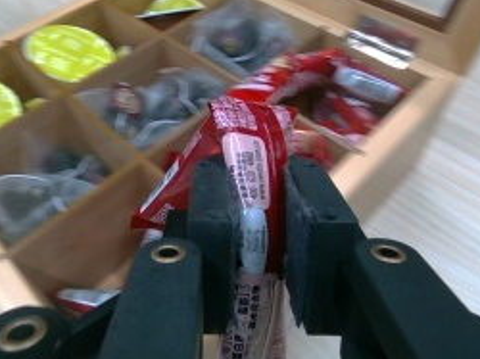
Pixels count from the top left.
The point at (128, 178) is 0.071 m above the tabletop.
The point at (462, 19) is 0.098 m above the tabletop.
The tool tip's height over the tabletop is 0.128 m.
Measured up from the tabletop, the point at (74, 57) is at 0.064 m.
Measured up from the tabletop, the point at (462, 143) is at 0.000 m.
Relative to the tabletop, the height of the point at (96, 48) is 0.059 m.
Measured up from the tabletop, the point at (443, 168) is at 0.000 m.
